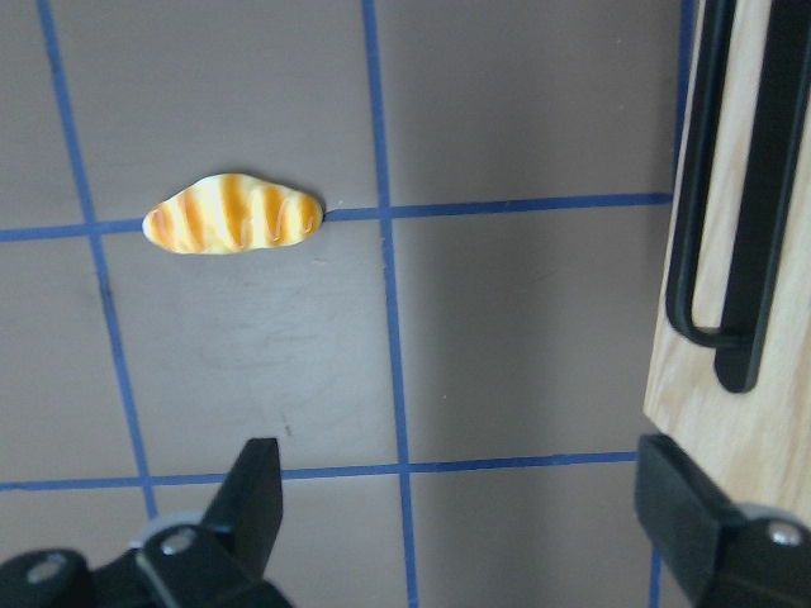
How much lateral travel brings the tool tip in line with the handle seen at x=739, y=338?
[A] 0.135 m to the left
[B] 0.135 m to the right
B
Tool tip moves 0.26 m along its heading. Still short of the handle seen at x=739, y=338 afterwards?
[A] No
[B] Yes
A
